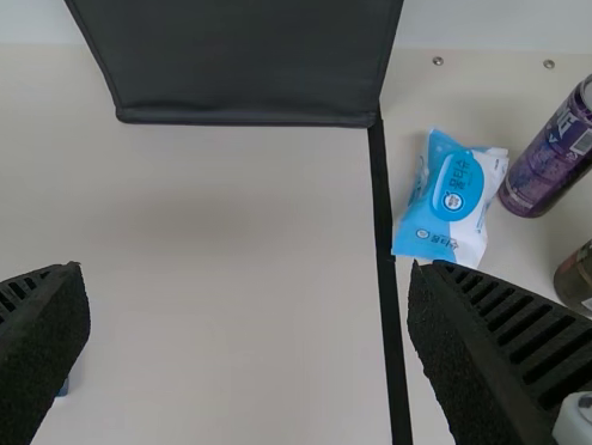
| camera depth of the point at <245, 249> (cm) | 48 |
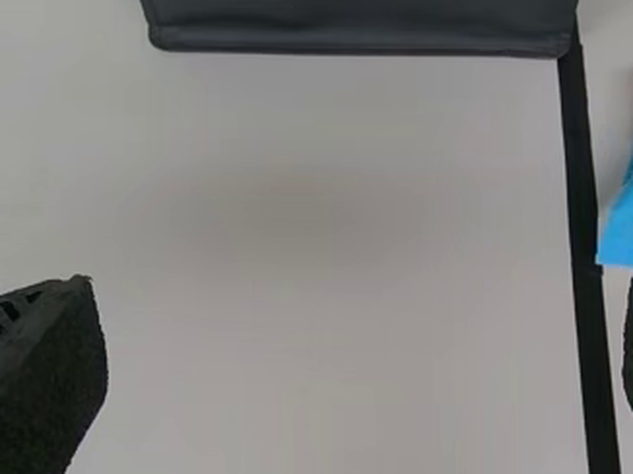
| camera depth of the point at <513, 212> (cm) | 48 |
